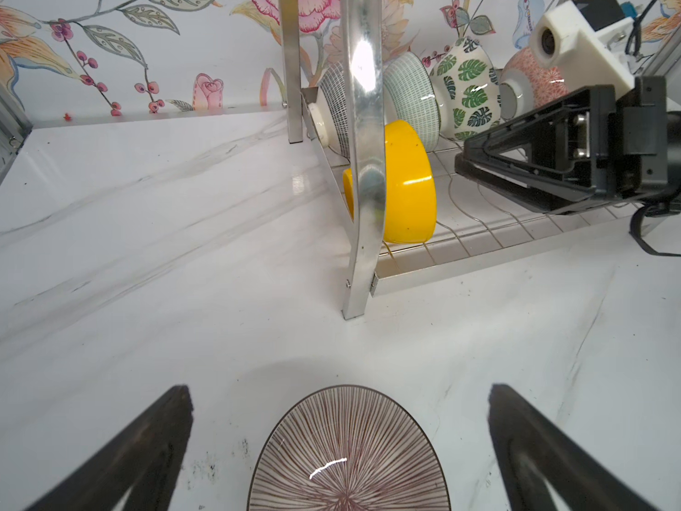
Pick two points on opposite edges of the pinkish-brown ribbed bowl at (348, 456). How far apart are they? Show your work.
Physical span ≈ 10.5 cm
Opposite edges: (263, 447), (433, 447)
Span in pixels = 433 - 263 = 170 px
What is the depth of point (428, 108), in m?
0.332
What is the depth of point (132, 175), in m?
0.393
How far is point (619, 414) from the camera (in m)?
0.264
